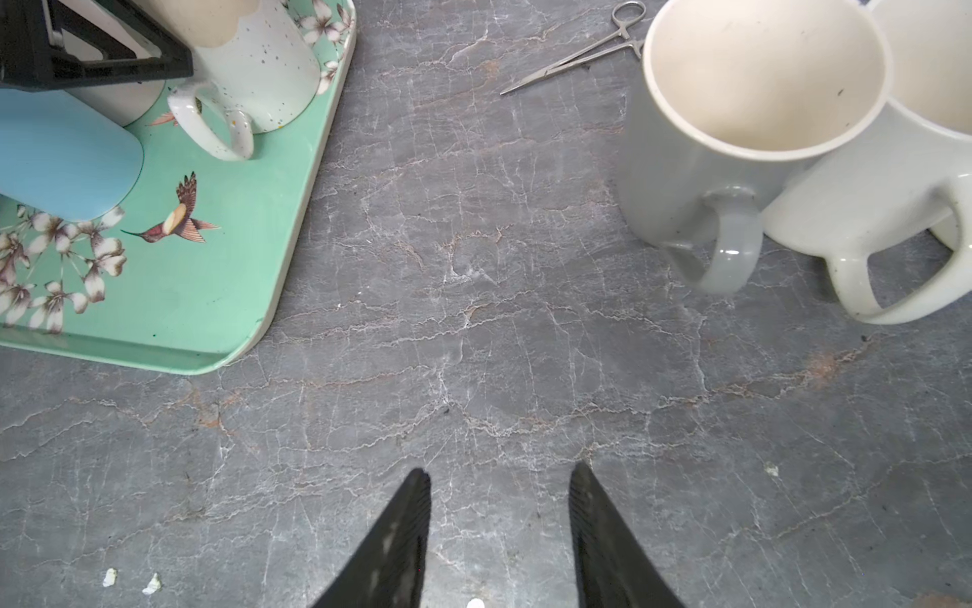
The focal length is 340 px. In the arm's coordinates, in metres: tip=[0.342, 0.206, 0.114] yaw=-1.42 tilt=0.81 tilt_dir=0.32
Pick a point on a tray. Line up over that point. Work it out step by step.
Tray: pixel (106, 294)
Spot straight below the gripper: (525, 452)
Error right in the image ~ -0.304 m
Error up in the image ~ 0.098 m
Image right, in the arm's axes = (cos(yaw), sin(yaw)) = (cos(-1.42), sin(-1.42)) = (0.150, -0.989)
Image up, in the arm's axes = (-sin(yaw), cos(yaw)) = (0.989, 0.150)
Move = error right * image right + error up * image up = -0.304 * (0.150, -0.989) + 0.098 * (0.989, 0.150) = (0.051, 0.315) m
Target = tip + move = (0.342, 0.206) + (0.051, 0.315) = (0.393, 0.521) m
Length of the move = sqrt(0.051**2 + 0.315**2) = 0.319 m
Lined up to begin with (within 0.02 m)? 0.319 >= 0.02, so no
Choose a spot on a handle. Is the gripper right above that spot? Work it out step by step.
Handle: pixel (184, 108)
Spot straight below the gripper: (525, 452)
Error right in the image ~ -0.207 m
Error up in the image ~ 0.192 m
Image right, in the arm's axes = (cos(yaw), sin(yaw)) = (cos(-1.42), sin(-1.42)) = (0.150, -0.989)
Image up, in the arm's axes = (-sin(yaw), cos(yaw)) = (0.989, 0.150)
Move = error right * image right + error up * image up = -0.207 * (0.150, -0.989) + 0.192 * (0.989, 0.150) = (0.159, 0.234) m
Target = tip + move = (0.342, 0.206) + (0.159, 0.234) = (0.501, 0.440) m
Length of the move = sqrt(0.159**2 + 0.234**2) = 0.283 m
Lined up (within 0.02 m)? 0.283 >= 0.02, so no
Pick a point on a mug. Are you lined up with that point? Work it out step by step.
Mug: pixel (764, 79)
Spot straight below the gripper: (525, 452)
Error right in the image ~ 0.121 m
Error up in the image ~ 0.155 m
Image right, in the arm's axes = (cos(yaw), sin(yaw)) = (cos(-1.42), sin(-1.42)) = (0.150, -0.989)
Image up, in the arm's axes = (-sin(yaw), cos(yaw)) = (0.989, 0.150)
Move = error right * image right + error up * image up = 0.121 * (0.150, -0.989) + 0.155 * (0.989, 0.150) = (0.171, -0.096) m
Target = tip + move = (0.342, 0.206) + (0.171, -0.096) = (0.513, 0.110) m
Length of the move = sqrt(0.171**2 + (-0.096)**2) = 0.196 m
Lined up (within 0.02 m)? 0.196 >= 0.02, so no
